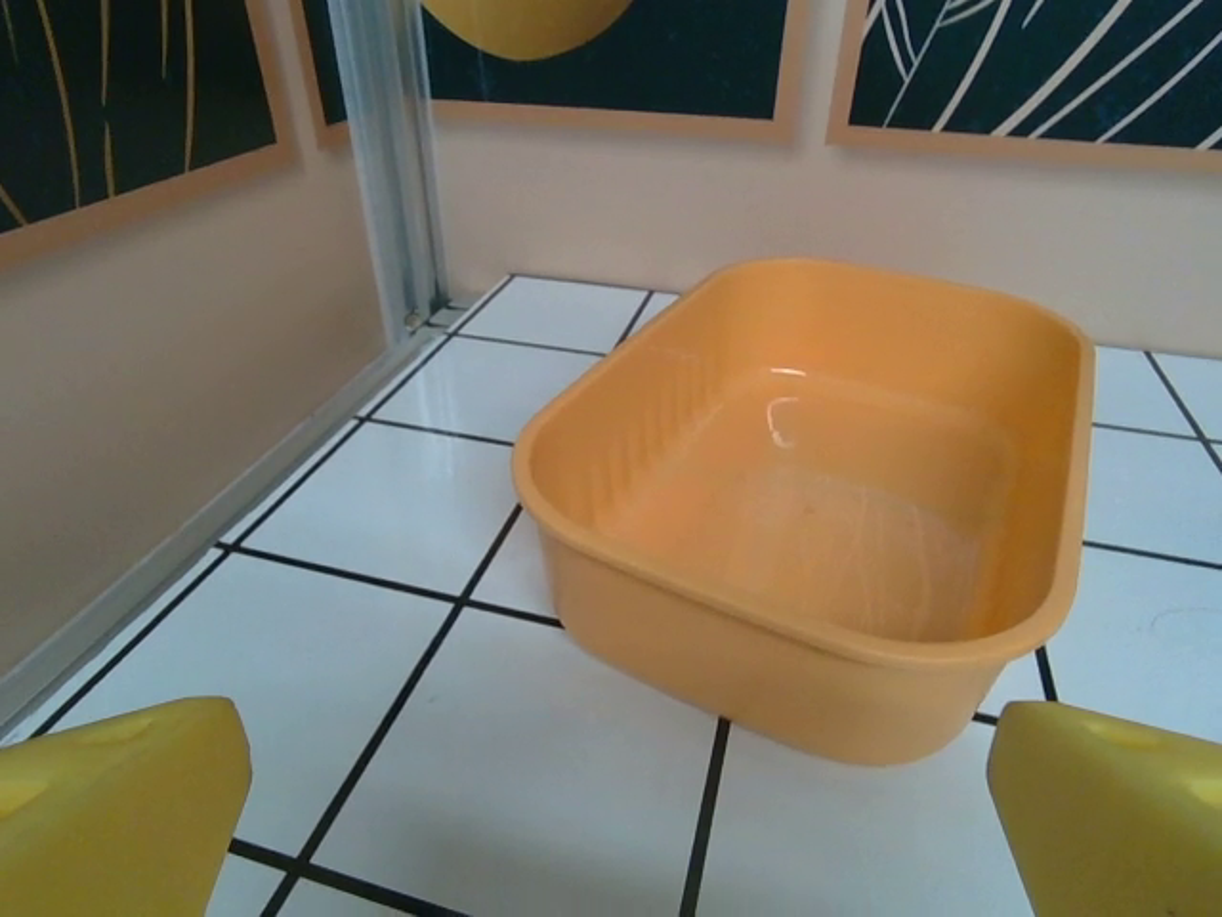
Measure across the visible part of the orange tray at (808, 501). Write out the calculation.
True span ≈ 16.2 cm
Edge pixels: (514, 455), (1080, 553)
Apparent span = √((1080 − 514)² + (553 − 455)²) = 574 px
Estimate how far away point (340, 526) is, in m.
0.307
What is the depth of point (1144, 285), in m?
0.423
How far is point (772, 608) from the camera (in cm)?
18.9
